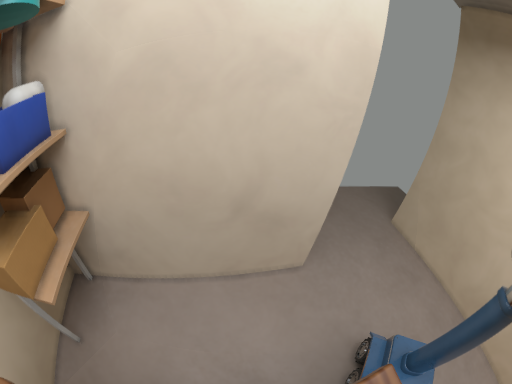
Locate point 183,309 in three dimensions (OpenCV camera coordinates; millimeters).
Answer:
(-416, 674, 1006)

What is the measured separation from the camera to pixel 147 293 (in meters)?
1.030

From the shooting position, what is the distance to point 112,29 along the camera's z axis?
0.406m

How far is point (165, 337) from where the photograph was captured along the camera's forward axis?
838 millimetres

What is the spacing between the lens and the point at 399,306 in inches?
44.54

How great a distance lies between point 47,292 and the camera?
0.382 meters

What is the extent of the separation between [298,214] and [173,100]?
812mm

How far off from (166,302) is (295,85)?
4.206ft

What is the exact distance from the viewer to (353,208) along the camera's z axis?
7.063ft

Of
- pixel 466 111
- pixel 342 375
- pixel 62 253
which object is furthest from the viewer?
pixel 466 111

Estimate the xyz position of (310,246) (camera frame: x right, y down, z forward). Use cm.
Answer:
(35.8, 35.8, 129.6)

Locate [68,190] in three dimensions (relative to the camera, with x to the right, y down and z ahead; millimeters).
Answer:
(-849, -7, 666)

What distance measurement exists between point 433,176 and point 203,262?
213.0cm

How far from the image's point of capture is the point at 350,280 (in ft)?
4.382

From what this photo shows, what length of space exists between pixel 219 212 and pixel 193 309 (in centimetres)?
61.5

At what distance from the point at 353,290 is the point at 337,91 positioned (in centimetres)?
129.2

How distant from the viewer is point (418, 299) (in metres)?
1.170

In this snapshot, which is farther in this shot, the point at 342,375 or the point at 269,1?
the point at 342,375

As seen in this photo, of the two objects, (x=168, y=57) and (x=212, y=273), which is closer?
(x=168, y=57)

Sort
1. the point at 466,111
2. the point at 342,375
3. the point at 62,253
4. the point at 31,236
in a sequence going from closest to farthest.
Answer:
the point at 31,236, the point at 62,253, the point at 342,375, the point at 466,111

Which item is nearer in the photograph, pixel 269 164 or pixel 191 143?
pixel 191 143

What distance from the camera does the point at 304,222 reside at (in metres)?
1.136

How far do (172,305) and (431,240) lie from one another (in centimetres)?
226.9
